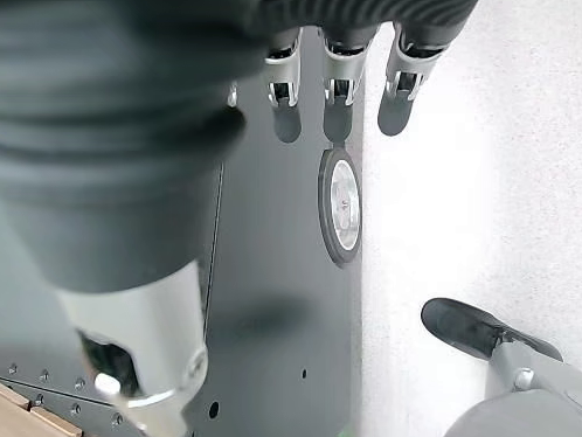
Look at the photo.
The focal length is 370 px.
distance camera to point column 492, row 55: 0.646 m
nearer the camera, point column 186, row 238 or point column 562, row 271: point column 186, row 238
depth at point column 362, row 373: 0.607 m
